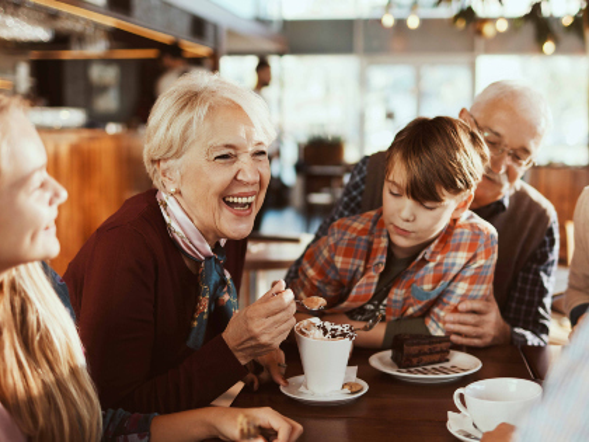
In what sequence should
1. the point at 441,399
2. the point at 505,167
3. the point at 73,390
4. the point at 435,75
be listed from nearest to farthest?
the point at 73,390
the point at 441,399
the point at 505,167
the point at 435,75

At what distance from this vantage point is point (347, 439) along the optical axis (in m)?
1.15

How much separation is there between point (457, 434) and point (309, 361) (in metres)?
0.33

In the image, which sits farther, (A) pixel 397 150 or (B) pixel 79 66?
(B) pixel 79 66

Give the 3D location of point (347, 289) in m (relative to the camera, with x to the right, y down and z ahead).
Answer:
(0.16, 0.20, 2.01)

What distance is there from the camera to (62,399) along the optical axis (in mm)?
1122

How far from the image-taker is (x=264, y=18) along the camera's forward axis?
456 inches

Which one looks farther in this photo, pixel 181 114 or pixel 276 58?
pixel 276 58

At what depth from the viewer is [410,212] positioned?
1.78 meters

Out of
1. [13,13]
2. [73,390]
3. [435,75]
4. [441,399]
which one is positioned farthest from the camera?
[435,75]

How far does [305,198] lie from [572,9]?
505 centimetres

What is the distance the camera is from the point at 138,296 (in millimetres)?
1396

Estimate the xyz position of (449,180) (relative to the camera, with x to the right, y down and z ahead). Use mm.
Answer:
(397, -104, 1724)

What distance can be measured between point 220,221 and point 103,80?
9613 millimetres

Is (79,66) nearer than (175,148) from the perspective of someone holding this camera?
No

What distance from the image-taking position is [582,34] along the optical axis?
315 centimetres

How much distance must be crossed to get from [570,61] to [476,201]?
1041cm

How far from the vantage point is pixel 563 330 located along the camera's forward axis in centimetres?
320

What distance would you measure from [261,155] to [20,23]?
5968mm

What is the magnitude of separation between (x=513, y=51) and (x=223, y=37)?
17.9ft

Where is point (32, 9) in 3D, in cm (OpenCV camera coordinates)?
(-220, -178, 581)

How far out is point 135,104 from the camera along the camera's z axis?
1056cm

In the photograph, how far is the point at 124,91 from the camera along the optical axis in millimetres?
10498
